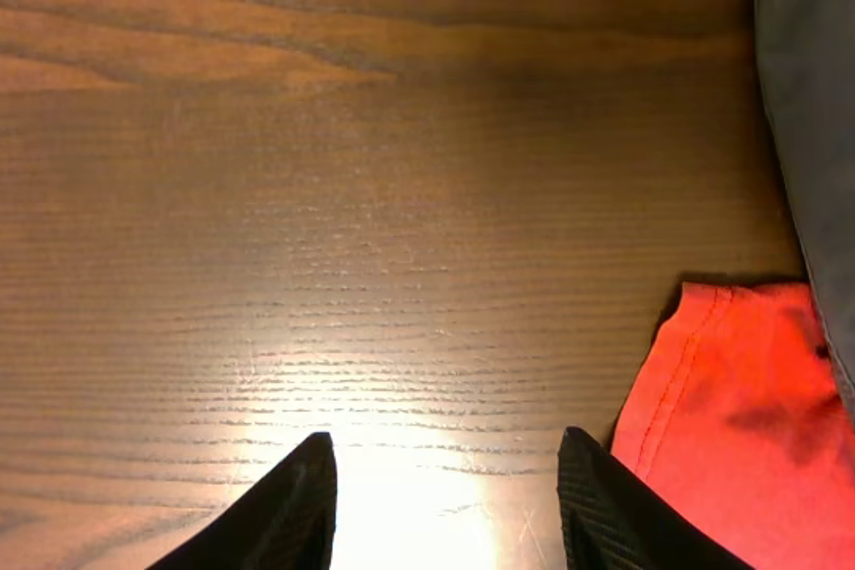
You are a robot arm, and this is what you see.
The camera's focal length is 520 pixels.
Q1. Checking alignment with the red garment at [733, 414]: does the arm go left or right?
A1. Right

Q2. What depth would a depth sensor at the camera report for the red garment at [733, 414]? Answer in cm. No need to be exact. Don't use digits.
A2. Twenty-one centimetres

